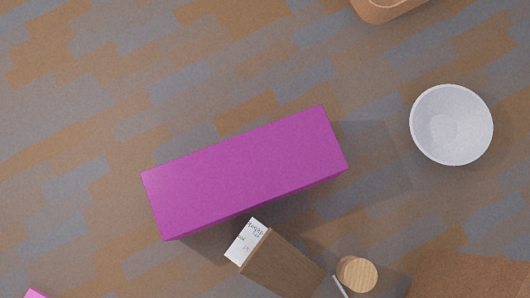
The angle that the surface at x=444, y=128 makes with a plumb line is 90°.
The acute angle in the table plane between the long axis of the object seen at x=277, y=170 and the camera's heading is 66°.
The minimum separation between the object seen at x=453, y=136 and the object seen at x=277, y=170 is 0.113 m.
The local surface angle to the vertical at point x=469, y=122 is 49°.
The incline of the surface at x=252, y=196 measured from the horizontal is 0°.
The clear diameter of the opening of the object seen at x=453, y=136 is 0.108 m.
